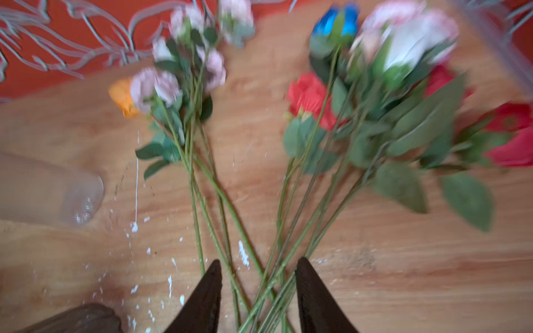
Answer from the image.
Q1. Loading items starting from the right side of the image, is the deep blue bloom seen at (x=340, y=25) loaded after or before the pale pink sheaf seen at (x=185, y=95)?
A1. Before

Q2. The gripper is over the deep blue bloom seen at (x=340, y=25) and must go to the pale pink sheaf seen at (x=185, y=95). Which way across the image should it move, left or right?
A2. Left

